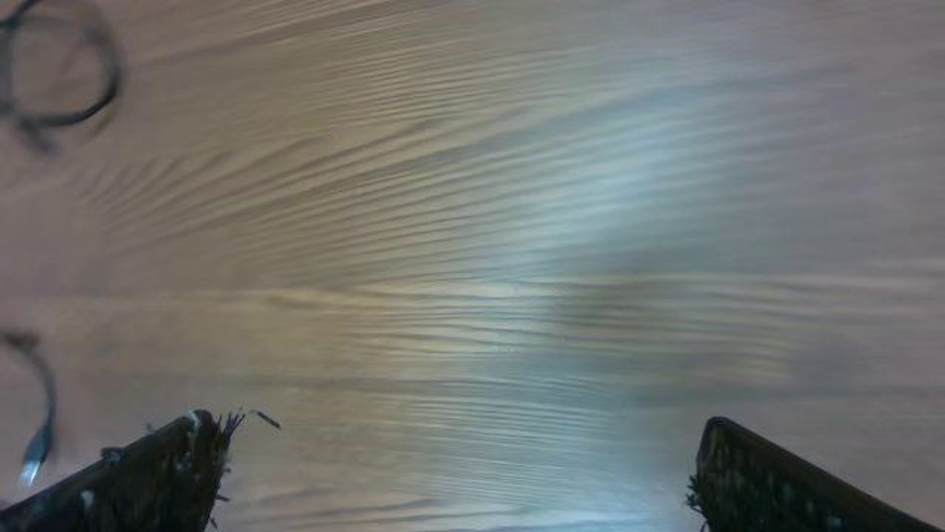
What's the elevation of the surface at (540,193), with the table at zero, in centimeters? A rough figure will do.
Around 0 centimeters.
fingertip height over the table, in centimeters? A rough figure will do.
Around 25 centimeters.
